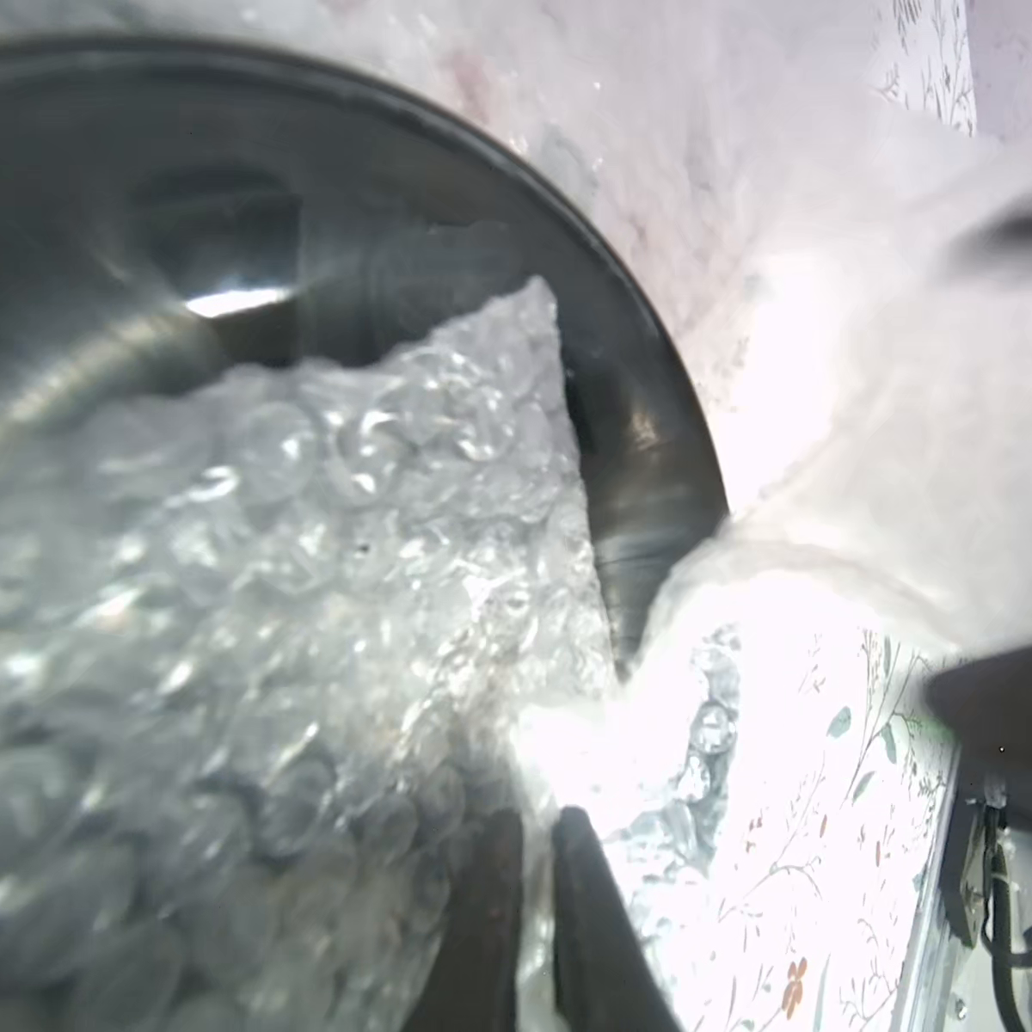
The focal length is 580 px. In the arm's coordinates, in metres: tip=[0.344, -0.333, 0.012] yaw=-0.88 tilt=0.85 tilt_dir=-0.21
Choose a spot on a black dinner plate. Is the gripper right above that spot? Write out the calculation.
Black dinner plate: pixel (35, 224)
Where the gripper would land: (522, 814)
Offset right in the picture ≈ -0.065 m
Offset up in the picture ≈ 0.077 m
Picture right, in the arm's axes = (cos(yaw), sin(yaw)) = (cos(-0.88), sin(-0.88)) = (0.637, -0.771)
Picture up, in the arm's axes = (-sin(yaw), cos(yaw)) = (0.771, 0.637)
Move = offset right · picture right + offset up · picture up = -0.065 · (0.637, -0.771) + 0.077 · (0.771, 0.637) = (0.018, 0.099) m
New position = tip + move = (0.344, -0.333) + (0.018, 0.099) = (0.362, -0.234) m
Distance to move = √(0.018² + 0.099²) = 0.101 m
Lined up (within 0.02 m)? 0.101 ≥ 0.02, so no
